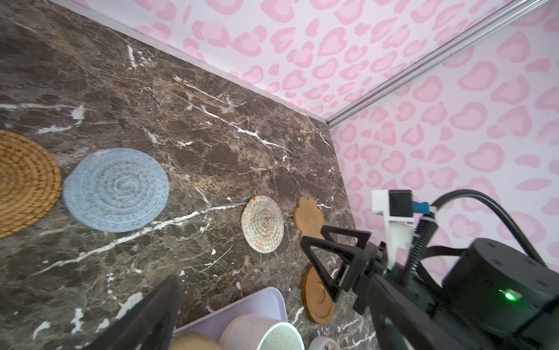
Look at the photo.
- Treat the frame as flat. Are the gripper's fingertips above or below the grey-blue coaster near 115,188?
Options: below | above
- below
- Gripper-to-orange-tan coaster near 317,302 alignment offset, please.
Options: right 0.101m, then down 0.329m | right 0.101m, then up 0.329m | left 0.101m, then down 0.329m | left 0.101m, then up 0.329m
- right 0.101m, then down 0.329m
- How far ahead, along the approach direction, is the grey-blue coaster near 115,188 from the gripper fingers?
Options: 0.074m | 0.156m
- 0.156m
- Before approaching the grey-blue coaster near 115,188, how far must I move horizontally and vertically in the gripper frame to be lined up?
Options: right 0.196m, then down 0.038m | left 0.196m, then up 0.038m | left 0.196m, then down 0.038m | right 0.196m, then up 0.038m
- left 0.196m, then down 0.038m
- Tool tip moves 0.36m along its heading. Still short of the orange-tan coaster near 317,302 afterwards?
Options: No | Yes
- No
